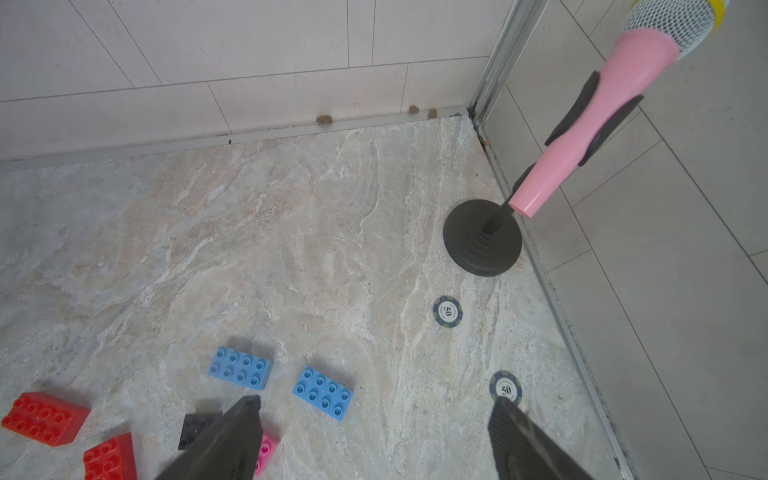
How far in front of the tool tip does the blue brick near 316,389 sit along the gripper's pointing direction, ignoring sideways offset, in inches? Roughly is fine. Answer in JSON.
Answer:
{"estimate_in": 6}
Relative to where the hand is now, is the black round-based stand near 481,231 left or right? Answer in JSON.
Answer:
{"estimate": "right"}
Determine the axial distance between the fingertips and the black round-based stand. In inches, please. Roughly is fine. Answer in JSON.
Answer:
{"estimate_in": 12}
